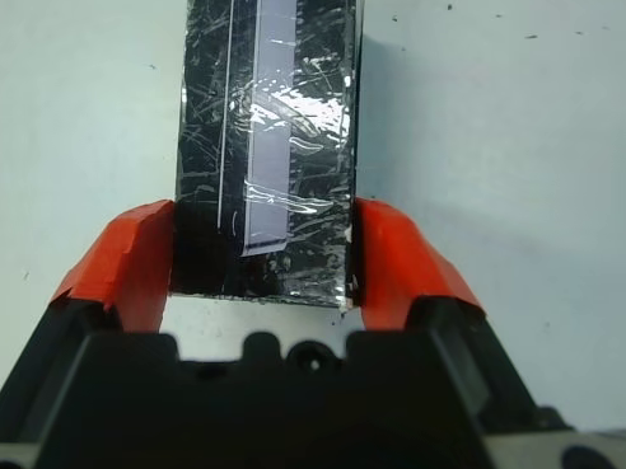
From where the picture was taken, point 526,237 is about 13 cm away.
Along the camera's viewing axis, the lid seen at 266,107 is 11 cm out.
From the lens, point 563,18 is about 14 cm away.
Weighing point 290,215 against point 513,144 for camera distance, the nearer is point 290,215.
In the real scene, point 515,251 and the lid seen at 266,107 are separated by 9 cm, point to point.
